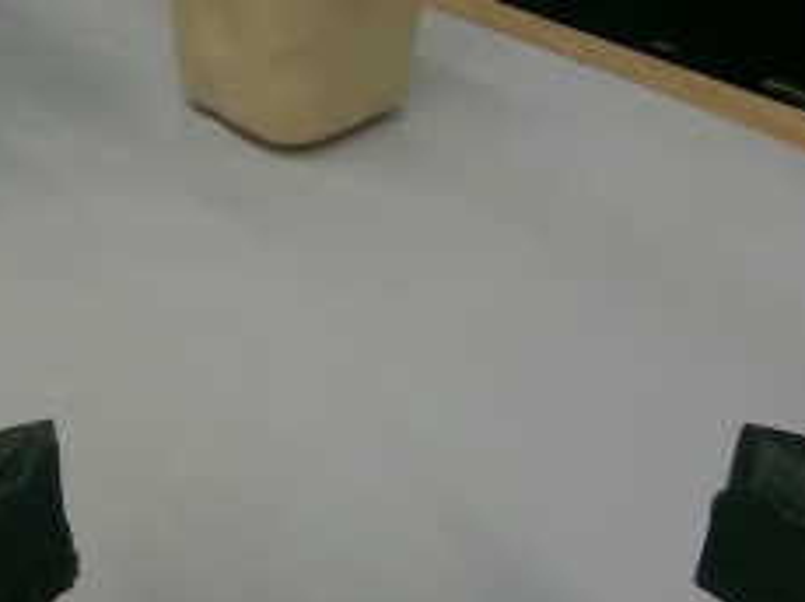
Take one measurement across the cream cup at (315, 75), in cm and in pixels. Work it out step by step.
True span: about 9.7 cm
Endpoints: (180, 75), (407, 75)
Apparent span = 407 - 180 = 227 px
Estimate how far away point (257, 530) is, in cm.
18.9
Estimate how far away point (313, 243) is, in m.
0.273
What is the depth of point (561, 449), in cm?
21.3
